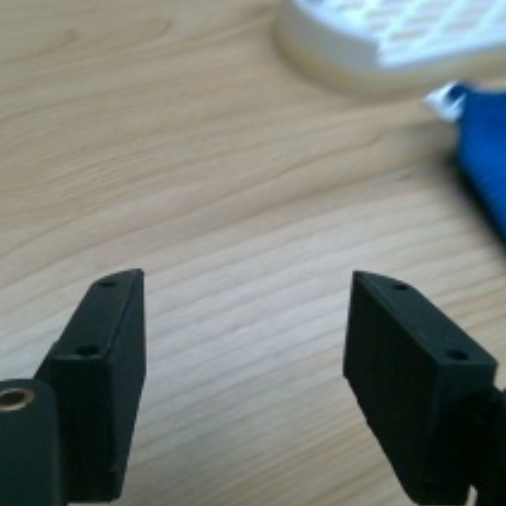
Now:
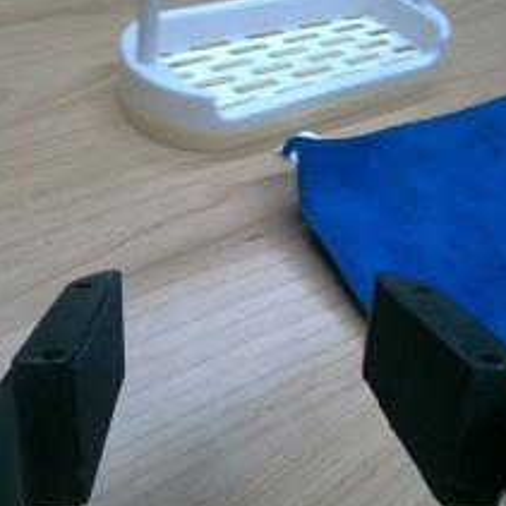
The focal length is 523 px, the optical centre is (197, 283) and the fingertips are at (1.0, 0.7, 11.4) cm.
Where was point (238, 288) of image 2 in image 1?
[395, 221]
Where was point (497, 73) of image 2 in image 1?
out of view
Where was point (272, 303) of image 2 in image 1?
[427, 236]
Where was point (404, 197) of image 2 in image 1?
out of view
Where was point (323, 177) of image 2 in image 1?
[479, 126]
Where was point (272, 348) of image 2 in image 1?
[428, 276]
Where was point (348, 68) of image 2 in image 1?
[497, 25]
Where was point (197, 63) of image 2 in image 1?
[355, 8]
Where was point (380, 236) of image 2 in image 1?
out of view
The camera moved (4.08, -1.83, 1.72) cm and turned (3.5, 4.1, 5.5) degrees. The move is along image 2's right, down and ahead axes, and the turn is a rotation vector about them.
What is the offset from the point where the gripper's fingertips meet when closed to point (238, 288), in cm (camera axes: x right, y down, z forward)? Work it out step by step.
Match in image 1: (395, 221)
Lens distortion: small
Corrected for the turn = (395, 221) rotated by (-3.5, -4.1, -5.5) degrees = (347, 238)
Shift in x = 347 - 238 = 109 px
Pixels from centre = 347 - 197 = 150 px
Depth = (focal length × move right - pixels from centre × move ahead) / shift = (523 × 4.08 - 150 × 1.72) / 109 = (2133.84 - 258) / 109 = 1875.84 / 109 = 17.2 cm
Right of the camera = (x - centre x) × depth / focal length = (238 - 197) × 17.2 / 523 = 1.3 cm
Down from the camera = (y - centre y) × depth / focal length = (288 - 283) × 17.2 / 523 = 0.2 cm
From the fingertips = (right, down, depth) - fingertips = (1.3, 0.2, 17.2) - (1.0, 0.7, 11.4) = (0.3, -0.5, 5.8) cm
Between the fingers? no
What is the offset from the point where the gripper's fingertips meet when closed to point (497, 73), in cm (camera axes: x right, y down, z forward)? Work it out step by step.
Match in image 1: out of view, so can't triangulate
Depth ≈ 28.3 cm
Right of the camera ≈ 16.4 cm
Down from the camera ≈ -11.5 cm
From the fingertips = (right, down, depth) - fingertips = (16.4, -11.5, 28.3) - (1.0, 0.7, 11.4) = (15.4, -12.2, 16.9) cm
Between the fingers? no
